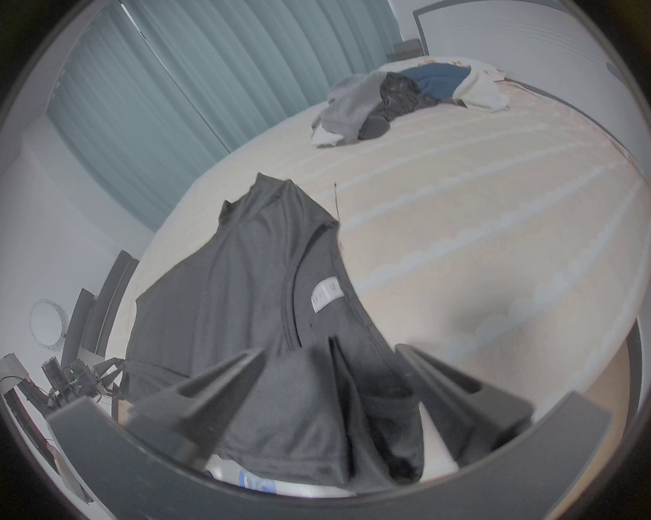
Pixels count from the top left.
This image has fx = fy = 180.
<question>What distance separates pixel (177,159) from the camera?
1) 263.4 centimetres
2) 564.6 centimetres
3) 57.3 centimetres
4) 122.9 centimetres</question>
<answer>4) 122.9 centimetres</answer>
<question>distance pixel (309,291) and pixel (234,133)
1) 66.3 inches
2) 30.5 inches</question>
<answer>1) 66.3 inches</answer>
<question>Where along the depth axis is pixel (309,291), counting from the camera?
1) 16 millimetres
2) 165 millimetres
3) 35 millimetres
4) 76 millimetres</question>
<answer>2) 165 millimetres</answer>
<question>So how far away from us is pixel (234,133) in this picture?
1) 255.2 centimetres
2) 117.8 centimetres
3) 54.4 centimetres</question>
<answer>2) 117.8 centimetres</answer>
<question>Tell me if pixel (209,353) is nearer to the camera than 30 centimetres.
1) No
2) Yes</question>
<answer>2) Yes</answer>
